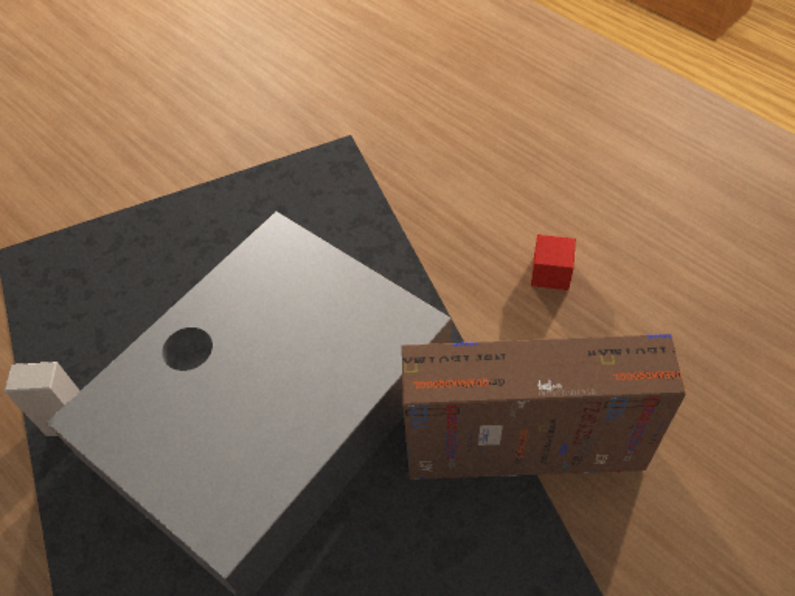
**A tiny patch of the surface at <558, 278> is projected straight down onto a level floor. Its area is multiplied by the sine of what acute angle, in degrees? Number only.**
0

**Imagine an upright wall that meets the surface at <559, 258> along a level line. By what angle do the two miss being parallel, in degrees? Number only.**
88

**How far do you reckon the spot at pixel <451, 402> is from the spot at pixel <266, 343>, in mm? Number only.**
123

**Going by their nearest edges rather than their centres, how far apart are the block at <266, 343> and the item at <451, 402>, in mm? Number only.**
6

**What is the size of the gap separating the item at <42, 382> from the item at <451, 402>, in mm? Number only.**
185

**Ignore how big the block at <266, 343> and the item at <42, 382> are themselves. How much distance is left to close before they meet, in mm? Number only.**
7

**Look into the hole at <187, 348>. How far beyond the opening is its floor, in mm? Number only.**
25

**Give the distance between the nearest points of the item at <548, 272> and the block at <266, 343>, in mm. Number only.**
75

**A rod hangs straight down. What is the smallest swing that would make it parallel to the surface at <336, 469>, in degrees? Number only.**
0

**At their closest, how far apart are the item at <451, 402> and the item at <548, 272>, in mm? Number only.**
89

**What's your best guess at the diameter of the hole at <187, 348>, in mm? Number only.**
28

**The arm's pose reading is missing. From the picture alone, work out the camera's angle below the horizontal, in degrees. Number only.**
56

